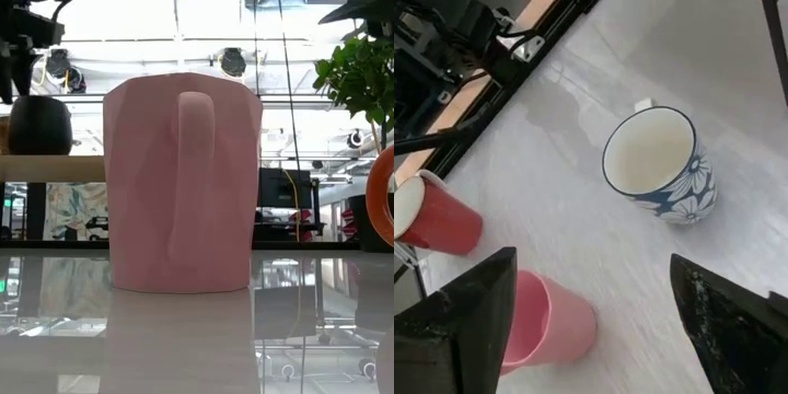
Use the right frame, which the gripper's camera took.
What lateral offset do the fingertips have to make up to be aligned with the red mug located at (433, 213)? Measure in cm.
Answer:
The lateral shift required before the jaws line up with the red mug located at (433, 213) is 17.4 centimeters to the left.
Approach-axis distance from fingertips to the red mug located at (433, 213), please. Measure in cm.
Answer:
The axial distance from the jaws to the red mug located at (433, 213) is 34.7 centimeters.
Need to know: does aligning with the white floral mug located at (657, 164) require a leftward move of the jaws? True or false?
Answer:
False
